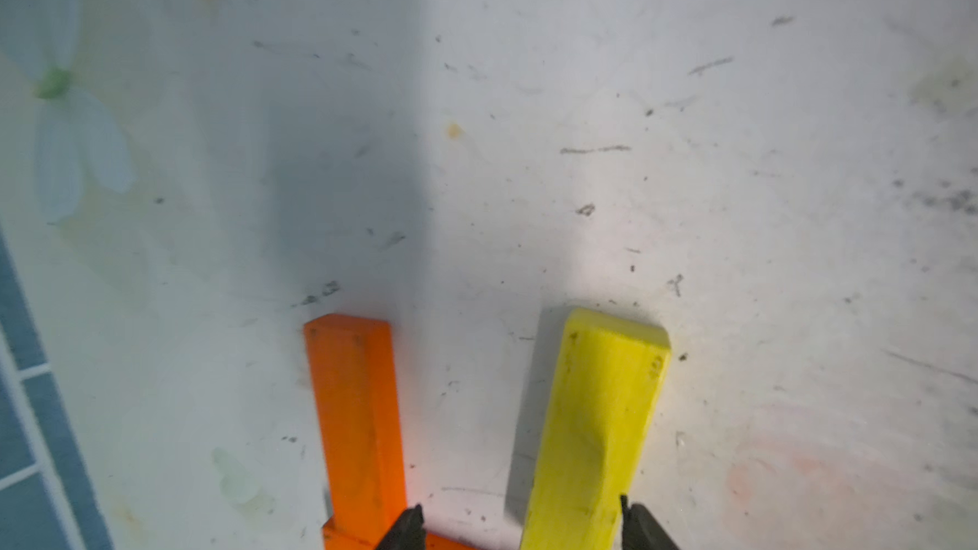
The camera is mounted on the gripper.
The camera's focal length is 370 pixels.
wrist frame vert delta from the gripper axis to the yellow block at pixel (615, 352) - Up by 3.4 centimetres
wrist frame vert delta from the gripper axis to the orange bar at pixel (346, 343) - Up by 2.0 centimetres
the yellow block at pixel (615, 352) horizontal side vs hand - Right
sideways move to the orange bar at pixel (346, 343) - Left by 5.9 centimetres
